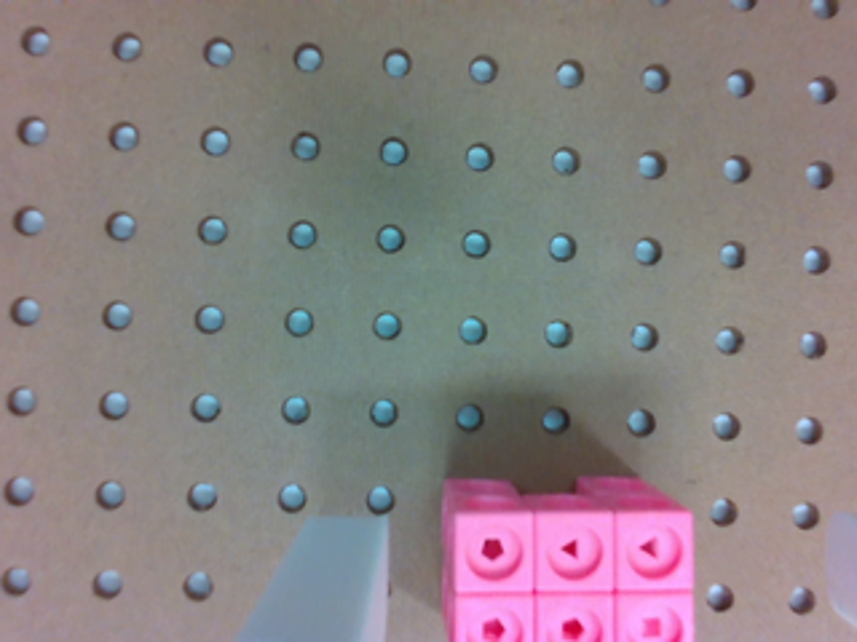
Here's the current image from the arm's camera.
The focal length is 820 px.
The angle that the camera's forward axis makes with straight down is 3°.
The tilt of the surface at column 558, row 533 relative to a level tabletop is 11°.
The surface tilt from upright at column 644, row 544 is 79°.
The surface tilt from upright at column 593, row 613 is 81°.
